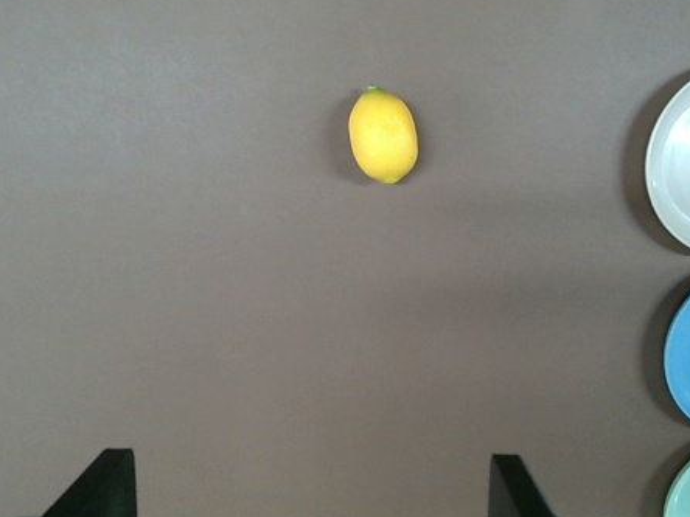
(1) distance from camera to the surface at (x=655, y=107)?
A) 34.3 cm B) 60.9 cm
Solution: B
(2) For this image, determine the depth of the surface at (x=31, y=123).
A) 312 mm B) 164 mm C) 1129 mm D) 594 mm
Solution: D
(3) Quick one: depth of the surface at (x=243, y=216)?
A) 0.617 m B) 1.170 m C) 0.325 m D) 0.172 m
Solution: A
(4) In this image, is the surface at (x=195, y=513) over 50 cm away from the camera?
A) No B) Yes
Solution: B
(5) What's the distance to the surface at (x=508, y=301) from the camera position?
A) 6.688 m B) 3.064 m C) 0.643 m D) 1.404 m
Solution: C
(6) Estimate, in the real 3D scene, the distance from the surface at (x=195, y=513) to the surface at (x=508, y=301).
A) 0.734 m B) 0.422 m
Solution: B
